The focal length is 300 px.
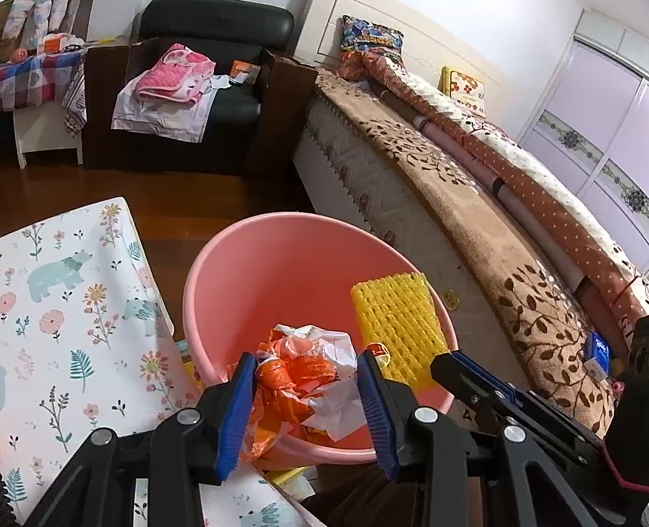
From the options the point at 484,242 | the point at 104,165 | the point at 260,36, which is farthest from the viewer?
the point at 260,36

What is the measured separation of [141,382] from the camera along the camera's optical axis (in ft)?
0.529

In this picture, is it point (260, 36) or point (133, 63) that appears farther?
point (260, 36)

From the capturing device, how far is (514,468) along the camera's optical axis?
0.049 m

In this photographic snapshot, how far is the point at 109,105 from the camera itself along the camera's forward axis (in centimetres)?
81.5

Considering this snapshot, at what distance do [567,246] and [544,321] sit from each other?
23.6cm

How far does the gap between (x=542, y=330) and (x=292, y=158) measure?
1173 mm

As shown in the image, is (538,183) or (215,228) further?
(215,228)

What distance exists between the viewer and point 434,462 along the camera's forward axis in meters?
0.054

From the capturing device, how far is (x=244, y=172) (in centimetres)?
122.8

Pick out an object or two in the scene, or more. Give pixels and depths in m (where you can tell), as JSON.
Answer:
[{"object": "bed", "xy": [484, 196], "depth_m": 0.655}, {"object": "pink bin", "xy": [234, 275], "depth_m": 0.261}, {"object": "black armchair", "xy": [234, 108], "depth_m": 1.013}, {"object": "floral cloth", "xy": [42, 303]}]

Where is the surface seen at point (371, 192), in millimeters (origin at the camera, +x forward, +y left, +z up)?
(772, -123, 186)

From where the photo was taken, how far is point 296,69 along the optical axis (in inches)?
38.25

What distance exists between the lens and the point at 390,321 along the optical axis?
189mm

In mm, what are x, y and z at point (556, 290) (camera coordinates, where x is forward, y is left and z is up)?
(456, -449, -43)

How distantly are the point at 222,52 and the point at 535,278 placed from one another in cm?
153.0

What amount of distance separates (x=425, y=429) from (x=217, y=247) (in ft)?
0.653

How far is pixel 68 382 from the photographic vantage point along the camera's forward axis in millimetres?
137
